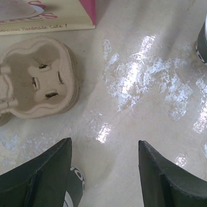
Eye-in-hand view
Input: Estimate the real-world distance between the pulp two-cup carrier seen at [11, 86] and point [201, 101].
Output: 28.0 centimeters
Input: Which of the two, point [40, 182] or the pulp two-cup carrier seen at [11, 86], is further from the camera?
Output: the pulp two-cup carrier seen at [11, 86]
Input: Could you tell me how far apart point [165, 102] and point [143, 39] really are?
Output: 10.5 centimeters
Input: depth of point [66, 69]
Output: 27.8 centimeters
